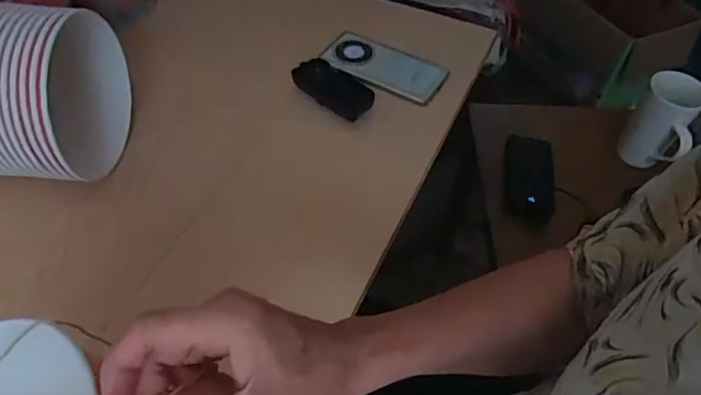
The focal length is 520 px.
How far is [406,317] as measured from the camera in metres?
0.337

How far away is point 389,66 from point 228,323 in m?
0.523

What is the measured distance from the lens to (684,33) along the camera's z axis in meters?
1.521

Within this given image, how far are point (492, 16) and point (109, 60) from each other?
83.4cm

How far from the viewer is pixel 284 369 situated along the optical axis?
26.5 cm

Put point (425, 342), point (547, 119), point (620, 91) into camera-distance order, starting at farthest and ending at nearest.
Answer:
point (620, 91)
point (547, 119)
point (425, 342)

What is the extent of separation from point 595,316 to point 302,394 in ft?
0.723

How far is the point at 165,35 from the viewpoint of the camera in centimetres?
80.6

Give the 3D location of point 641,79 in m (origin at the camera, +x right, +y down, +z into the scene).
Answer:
(0.872, -0.351, 1.579)

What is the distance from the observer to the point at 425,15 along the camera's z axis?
82.1 cm

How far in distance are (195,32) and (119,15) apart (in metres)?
0.139

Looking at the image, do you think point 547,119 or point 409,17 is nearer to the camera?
point 409,17

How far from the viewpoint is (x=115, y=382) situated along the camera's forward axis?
25.4 cm

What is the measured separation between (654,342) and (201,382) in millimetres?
240

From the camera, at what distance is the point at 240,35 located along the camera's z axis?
88.2 centimetres

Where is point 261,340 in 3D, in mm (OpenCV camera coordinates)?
(-45, 72, 262)

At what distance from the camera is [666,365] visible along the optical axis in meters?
0.237

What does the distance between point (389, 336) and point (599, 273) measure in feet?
0.463

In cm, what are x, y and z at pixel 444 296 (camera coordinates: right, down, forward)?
(6.6, 6.9, 36.3)

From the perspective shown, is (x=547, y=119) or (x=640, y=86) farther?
(x=640, y=86)

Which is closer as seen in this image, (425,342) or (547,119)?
(425,342)

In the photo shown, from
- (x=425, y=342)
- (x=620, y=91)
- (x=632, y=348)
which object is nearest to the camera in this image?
(x=632, y=348)

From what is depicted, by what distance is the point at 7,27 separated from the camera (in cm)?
49.7
